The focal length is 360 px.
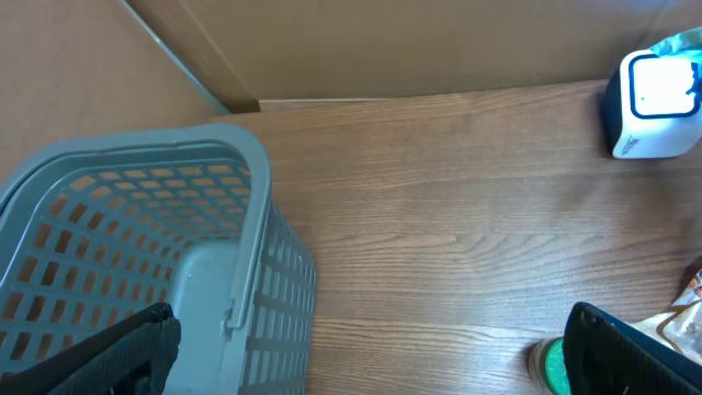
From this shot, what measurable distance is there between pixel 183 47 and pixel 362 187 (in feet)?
1.344

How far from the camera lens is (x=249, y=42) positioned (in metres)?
0.600

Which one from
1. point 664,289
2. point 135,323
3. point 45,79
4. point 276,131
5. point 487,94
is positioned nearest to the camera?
point 135,323

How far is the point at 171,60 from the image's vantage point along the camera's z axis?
656mm

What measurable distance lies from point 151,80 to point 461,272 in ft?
1.979

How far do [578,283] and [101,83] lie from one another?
28.81 inches

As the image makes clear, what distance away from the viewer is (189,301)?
1.862ft

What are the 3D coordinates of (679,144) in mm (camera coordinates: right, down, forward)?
(426, -70, 458)

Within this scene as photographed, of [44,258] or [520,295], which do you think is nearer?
[44,258]

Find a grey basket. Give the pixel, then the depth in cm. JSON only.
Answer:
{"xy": [144, 252], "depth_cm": 49.3}

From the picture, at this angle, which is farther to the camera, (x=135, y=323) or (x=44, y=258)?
(x=44, y=258)

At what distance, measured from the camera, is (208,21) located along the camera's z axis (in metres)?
0.571

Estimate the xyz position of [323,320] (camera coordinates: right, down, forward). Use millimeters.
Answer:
(-41, 175, 508)

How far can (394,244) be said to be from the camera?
1.737 ft

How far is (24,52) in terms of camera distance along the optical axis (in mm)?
444

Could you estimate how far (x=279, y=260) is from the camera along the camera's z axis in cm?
35.2

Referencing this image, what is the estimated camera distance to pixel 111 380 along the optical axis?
0.228 ft

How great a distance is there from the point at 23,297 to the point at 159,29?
18.41 inches
